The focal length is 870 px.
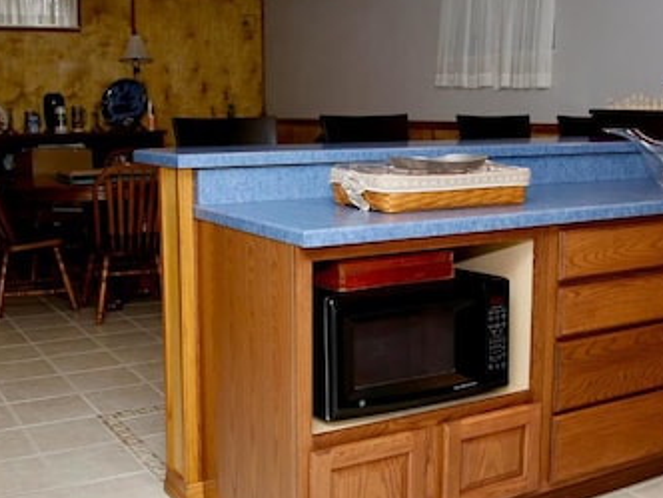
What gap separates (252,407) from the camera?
2340 mm

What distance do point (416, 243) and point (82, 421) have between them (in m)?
1.83

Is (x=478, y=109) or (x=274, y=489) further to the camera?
(x=478, y=109)

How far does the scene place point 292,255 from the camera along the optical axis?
210 centimetres

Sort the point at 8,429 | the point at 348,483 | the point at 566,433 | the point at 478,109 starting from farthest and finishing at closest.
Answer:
the point at 478,109
the point at 8,429
the point at 566,433
the point at 348,483

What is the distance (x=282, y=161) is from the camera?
262cm

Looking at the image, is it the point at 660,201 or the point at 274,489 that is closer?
the point at 274,489

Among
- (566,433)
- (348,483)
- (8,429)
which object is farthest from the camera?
(8,429)

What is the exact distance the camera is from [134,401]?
12.1ft

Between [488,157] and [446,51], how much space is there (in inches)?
137

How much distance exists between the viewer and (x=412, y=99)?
22.1ft

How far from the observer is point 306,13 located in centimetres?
795

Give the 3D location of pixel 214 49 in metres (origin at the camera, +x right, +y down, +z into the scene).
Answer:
(-1.14, -1.95, 8.43)

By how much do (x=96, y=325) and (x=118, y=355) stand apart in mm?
634

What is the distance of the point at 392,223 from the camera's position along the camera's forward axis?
87.2 inches

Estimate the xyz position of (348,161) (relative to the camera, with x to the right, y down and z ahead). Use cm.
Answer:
(5, -28, 274)

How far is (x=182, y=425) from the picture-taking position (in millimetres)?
2652

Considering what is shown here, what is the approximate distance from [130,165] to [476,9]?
2634 mm

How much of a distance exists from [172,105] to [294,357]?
652cm

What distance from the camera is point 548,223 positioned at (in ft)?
8.08

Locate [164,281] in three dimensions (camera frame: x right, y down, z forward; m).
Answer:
(-0.50, 0.10, 2.63)

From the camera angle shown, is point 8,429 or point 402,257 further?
point 8,429

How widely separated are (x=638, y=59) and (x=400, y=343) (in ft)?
10.9
